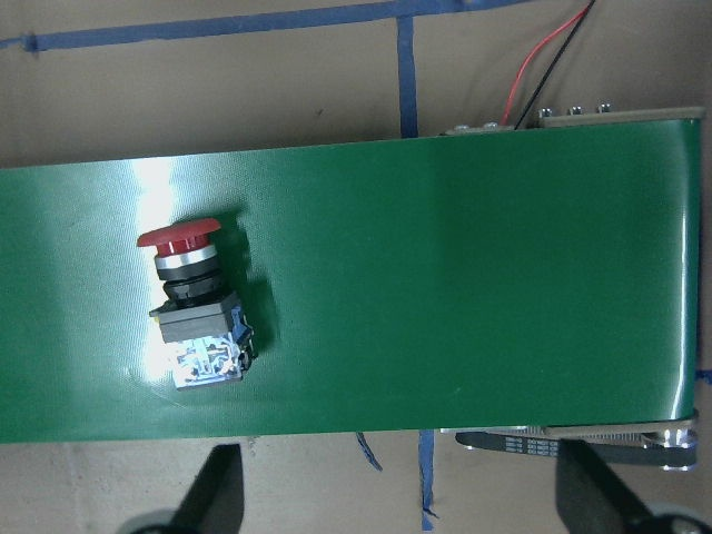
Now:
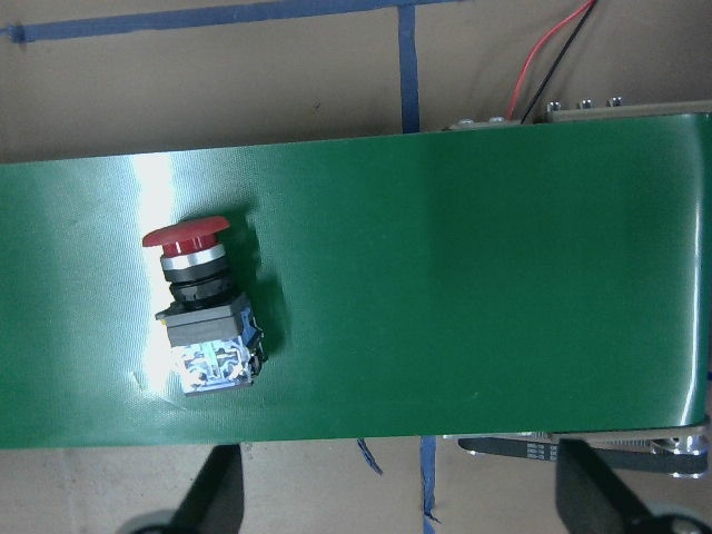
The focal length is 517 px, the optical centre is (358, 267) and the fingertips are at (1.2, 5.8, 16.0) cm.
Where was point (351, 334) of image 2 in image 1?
[340, 332]
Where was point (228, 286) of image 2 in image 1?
[219, 285]
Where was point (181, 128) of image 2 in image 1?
[186, 133]
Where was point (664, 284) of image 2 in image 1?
[658, 282]
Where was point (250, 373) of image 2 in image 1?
[240, 368]
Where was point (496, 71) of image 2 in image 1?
[491, 79]
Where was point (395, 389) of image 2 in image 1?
[390, 384]
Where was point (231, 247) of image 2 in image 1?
[223, 248]
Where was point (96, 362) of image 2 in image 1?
[93, 358]
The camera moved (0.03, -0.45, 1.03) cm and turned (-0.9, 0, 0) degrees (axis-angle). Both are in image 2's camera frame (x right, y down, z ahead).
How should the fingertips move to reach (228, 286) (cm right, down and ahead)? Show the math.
Match in image 1: (219, 285)
Lens distortion: small
Without the rotation = (219, 285) rotated by (0.9, 0, 0) degrees = (219, 277)
Parallax in x = 219 - 228 = -9 px, too small to triangulate
Estimated depth ≈ 24.7 cm
Right of the camera = (x - centre x) × depth / focal length = (228 - 358) × 24.7 / 517 = -6.2 cm
Down from the camera = (y - centre y) × depth / focal length = (286 - 267) × 24.7 / 517 = 0.9 cm
From the fingertips = (right, down, depth) - fingertips = (-6.2, 0.9, 24.7) - (1.2, 5.8, 16.0) = (-7.4, -4.9, 8.7) cm
Between the fingers? no
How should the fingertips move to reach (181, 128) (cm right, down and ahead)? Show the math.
Match in image 1: (186, 133)
Lens distortion: small
Without the rotation = (186, 133) rotated by (0.9, 0, 0) degrees = (185, 124)
Parallax in x = 185 - 181 = 4 px, too small to triangulate
Estimated depth ≈ 31.5 cm
Right of the camera = (x - centre x) × depth / focal length = (181 - 358) × 31.5 / 517 = -10.8 cm
Down from the camera = (y - centre y) × depth / focal length = (128 - 267) × 31.5 / 517 = -8.5 cm
From the fingertips = (right, down, depth) - fingertips = (-10.8, -8.5, 31.5) - (1.2, 5.8, 16.0) = (-12.0, -14.3, 15.5) cm
Between the fingers? no
